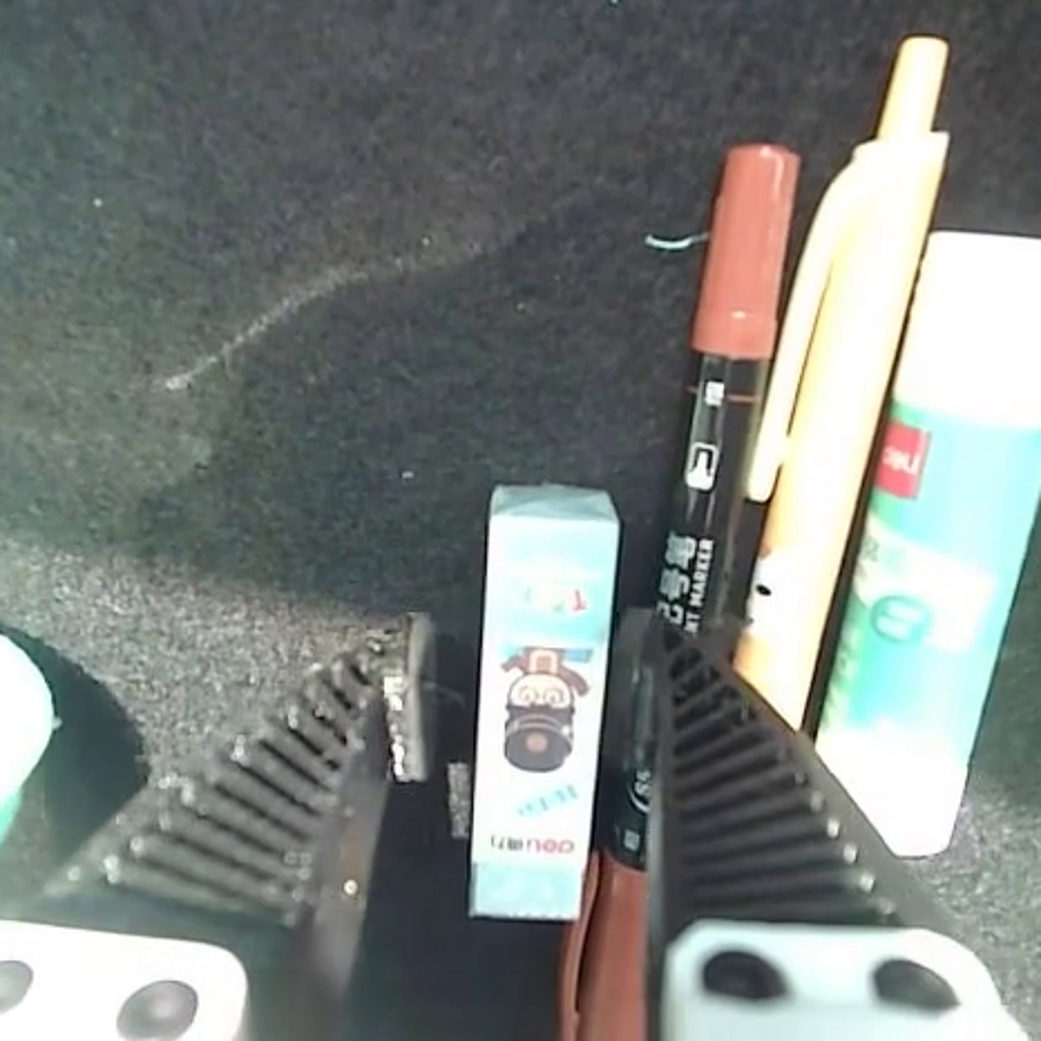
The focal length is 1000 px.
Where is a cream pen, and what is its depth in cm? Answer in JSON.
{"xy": [856, 392], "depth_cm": 13.4}
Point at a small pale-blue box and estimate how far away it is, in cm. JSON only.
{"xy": [543, 617], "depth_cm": 12.8}
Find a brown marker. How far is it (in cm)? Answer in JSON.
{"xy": [731, 351], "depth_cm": 13.1}
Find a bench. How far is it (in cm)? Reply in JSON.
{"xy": [94, 237], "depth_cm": 13.4}
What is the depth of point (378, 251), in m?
0.13
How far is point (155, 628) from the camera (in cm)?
15.0
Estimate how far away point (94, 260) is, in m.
0.14
